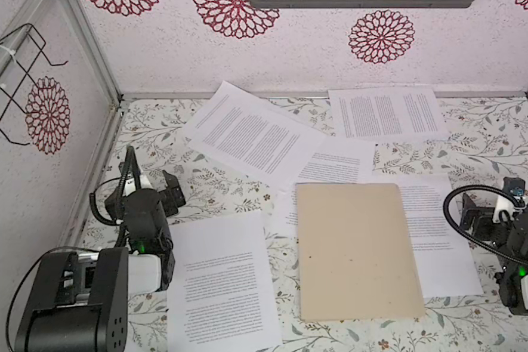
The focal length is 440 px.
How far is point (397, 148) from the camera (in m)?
1.127
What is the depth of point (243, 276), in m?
0.908
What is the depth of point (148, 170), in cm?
107.8
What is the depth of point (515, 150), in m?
1.119
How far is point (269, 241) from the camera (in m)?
0.959
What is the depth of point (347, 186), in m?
1.055
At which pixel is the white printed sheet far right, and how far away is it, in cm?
(403, 115), 119.4 cm
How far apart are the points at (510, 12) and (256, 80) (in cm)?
67.8
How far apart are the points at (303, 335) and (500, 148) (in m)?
0.672
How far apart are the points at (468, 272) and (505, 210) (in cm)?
16.8
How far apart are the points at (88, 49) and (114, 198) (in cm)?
48.3
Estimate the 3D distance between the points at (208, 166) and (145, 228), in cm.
38.0
